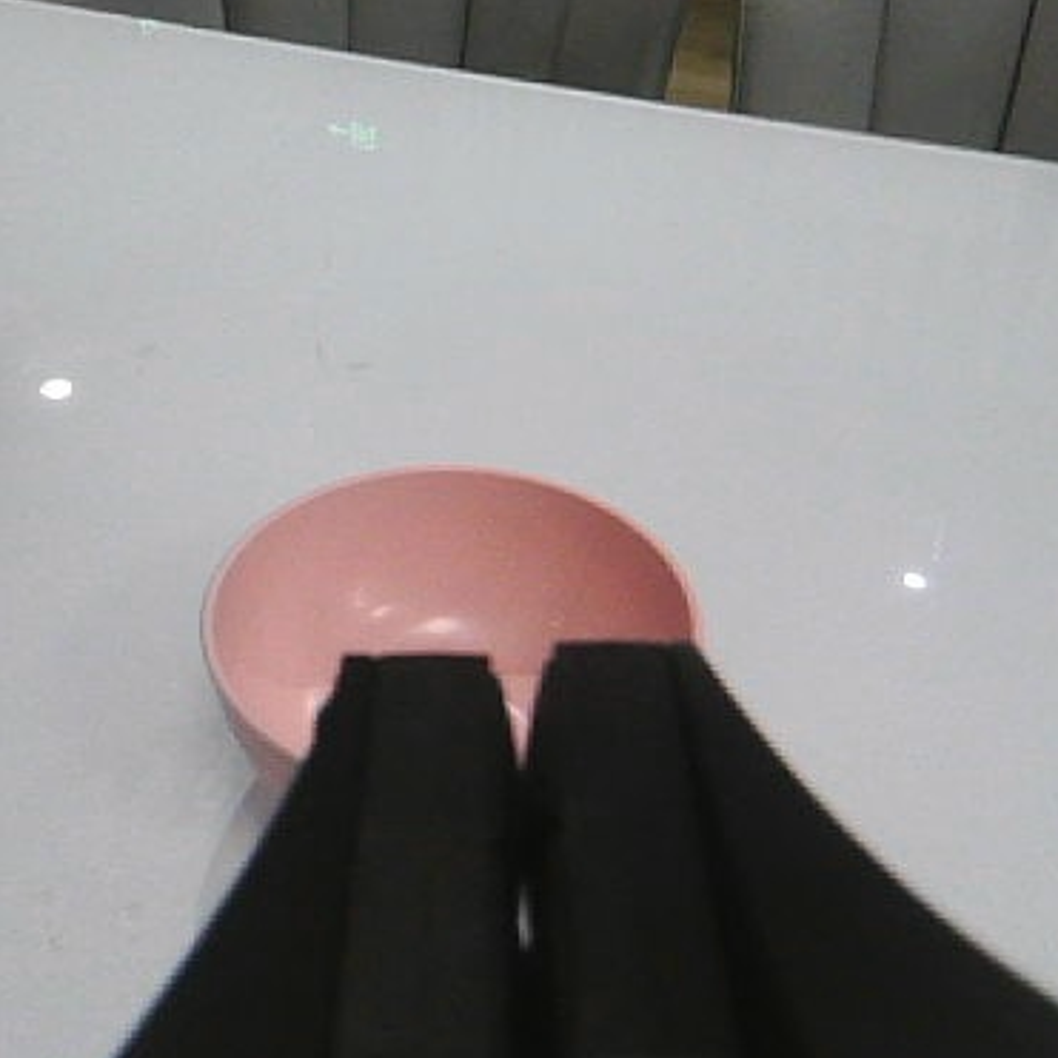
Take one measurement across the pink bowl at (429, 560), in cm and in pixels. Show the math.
Real size ≈ 13.5 cm
Opposite edges: (207, 644), (680, 570)
Apparent size = √((680 − 207)² + (644 − 570)²) = 479 px
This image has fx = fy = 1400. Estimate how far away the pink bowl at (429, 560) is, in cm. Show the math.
Distance = focal length × real size ÷ apparent size = 1400 × 13.5 ÷ 479 = 39.5 cm
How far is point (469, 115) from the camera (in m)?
0.880
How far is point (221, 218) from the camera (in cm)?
73.2
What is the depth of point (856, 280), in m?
0.703
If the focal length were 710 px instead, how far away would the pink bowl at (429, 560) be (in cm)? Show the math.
Distance = focal length × real size ÷ apparent size = 710 × 13.5 ÷ 479 = 20.0 cm
